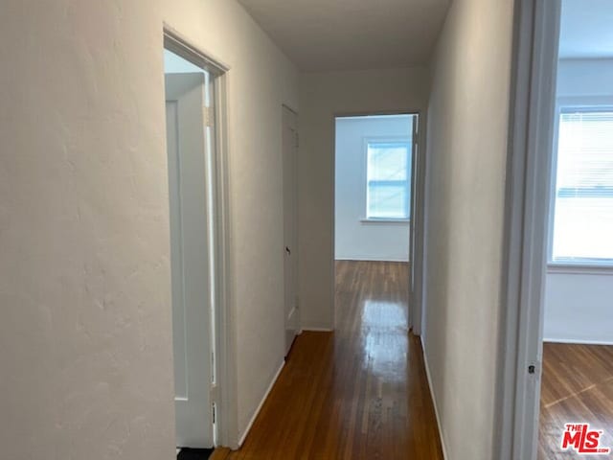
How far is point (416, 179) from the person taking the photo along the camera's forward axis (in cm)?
419

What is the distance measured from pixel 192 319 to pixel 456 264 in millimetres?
1387

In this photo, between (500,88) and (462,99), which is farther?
(462,99)

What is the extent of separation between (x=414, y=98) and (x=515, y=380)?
3.19 meters

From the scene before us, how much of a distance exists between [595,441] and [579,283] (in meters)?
1.76

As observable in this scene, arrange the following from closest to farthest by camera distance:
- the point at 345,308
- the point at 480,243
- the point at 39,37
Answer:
1. the point at 39,37
2. the point at 480,243
3. the point at 345,308

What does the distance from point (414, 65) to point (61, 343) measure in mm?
3642

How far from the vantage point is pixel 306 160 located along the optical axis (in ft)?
14.0

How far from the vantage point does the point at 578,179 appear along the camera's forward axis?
157 inches

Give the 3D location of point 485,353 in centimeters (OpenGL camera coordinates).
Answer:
(59, -41, -151)

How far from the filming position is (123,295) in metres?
1.40

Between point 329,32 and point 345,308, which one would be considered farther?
point 345,308

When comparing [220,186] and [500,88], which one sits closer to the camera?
[500,88]

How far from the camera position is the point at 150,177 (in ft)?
5.07

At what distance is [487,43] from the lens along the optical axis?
61.3 inches

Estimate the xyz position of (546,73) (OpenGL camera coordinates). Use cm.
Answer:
(64, 42, -121)

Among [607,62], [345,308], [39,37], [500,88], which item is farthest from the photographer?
[345,308]

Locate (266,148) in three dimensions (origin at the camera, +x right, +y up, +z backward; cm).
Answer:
(-27, 55, -306)

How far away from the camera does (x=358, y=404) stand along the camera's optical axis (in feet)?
9.88

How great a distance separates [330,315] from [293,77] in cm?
224

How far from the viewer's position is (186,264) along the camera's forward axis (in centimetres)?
239

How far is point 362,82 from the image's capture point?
4.12m

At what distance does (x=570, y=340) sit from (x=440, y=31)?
2966 millimetres
